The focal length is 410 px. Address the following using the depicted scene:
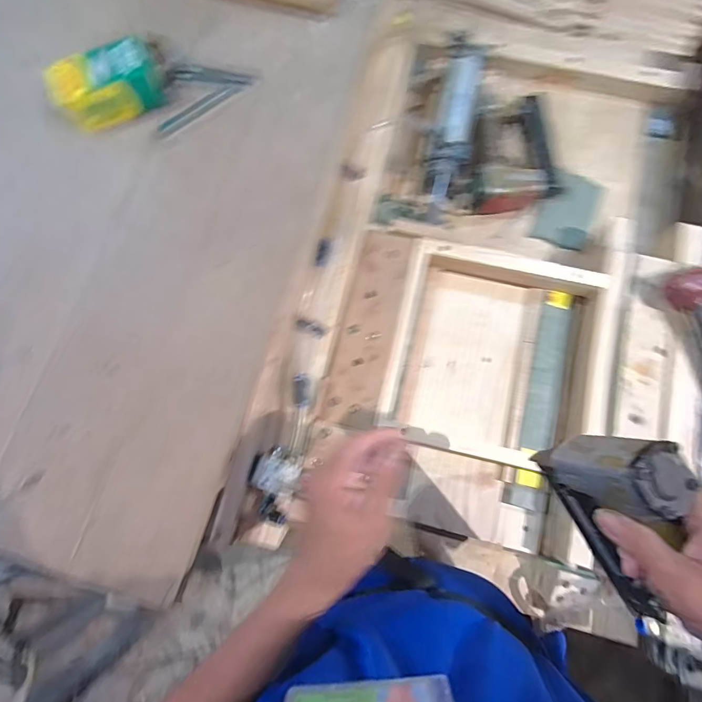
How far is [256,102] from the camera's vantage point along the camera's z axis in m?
0.539

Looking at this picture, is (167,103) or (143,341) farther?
(167,103)

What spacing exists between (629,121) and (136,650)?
1.835 meters

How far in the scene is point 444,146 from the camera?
2.043ft

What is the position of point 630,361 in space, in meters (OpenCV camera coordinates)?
(0.378, 0.015, 0.547)

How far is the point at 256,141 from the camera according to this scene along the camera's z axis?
527 millimetres

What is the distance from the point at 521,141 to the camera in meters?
0.693

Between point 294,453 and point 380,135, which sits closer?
point 294,453

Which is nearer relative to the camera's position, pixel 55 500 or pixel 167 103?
pixel 55 500

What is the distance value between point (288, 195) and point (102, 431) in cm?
35.7

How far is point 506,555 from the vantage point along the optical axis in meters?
0.564

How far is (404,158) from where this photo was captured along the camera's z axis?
69.0 centimetres

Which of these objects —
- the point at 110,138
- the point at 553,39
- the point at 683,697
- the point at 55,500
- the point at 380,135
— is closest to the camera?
the point at 55,500

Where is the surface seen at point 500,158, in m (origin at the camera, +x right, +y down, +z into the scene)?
(0.246, -0.317, 0.667)

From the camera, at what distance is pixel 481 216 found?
0.671m

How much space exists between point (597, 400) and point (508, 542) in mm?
230

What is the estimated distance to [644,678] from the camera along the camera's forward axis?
46.67 inches

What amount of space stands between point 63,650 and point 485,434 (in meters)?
1.264

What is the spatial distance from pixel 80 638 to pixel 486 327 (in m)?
1.349

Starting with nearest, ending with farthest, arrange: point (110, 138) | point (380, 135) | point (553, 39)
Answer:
1. point (110, 138)
2. point (380, 135)
3. point (553, 39)

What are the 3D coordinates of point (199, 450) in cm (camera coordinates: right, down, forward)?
(-16.7, 11.0, 44.9)

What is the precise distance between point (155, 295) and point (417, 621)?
0.437 metres

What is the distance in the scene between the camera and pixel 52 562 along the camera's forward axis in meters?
0.433
